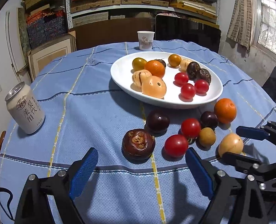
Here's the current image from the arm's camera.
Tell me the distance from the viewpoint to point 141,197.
107 millimeters or so.
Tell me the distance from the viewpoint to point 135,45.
514 millimeters or so.
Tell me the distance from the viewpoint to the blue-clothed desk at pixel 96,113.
197 millimeters or so.
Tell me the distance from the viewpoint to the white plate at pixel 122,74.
260 millimeters or so.
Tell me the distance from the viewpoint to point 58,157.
138 millimeters or so.
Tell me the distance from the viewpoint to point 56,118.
193 millimeters or so.
